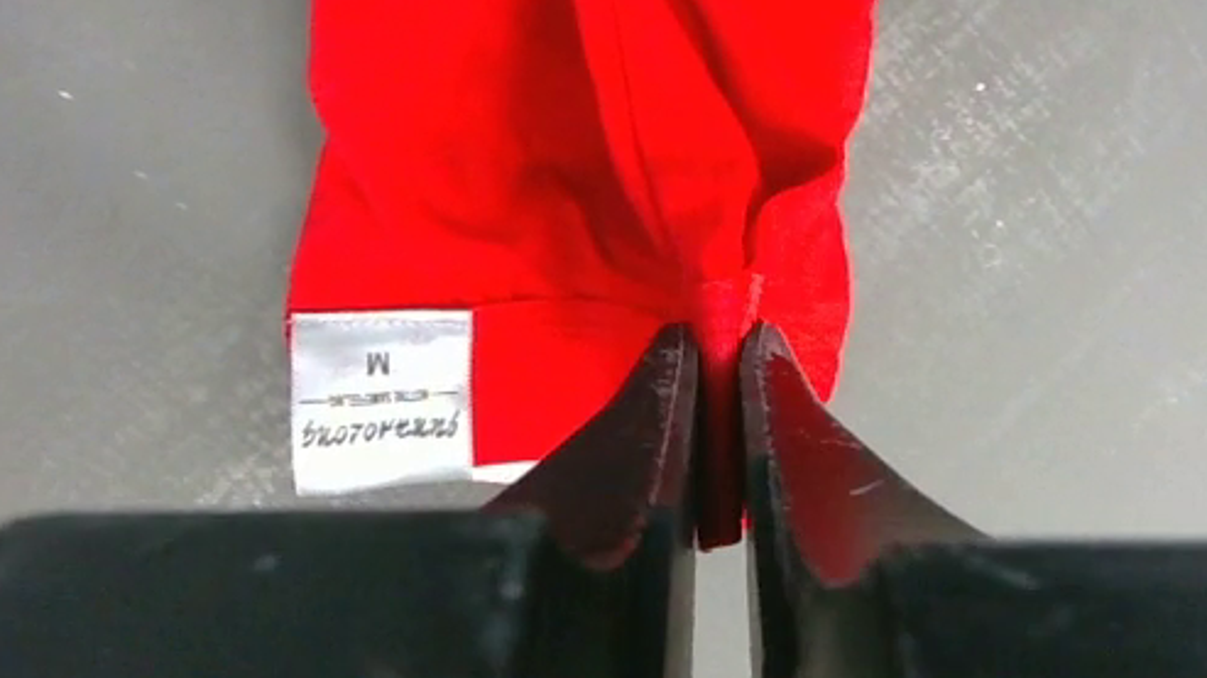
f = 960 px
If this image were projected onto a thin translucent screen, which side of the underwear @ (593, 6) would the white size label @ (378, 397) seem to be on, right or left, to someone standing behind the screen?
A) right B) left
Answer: A) right
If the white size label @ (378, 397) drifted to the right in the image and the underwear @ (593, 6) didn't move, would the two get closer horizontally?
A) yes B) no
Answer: A) yes
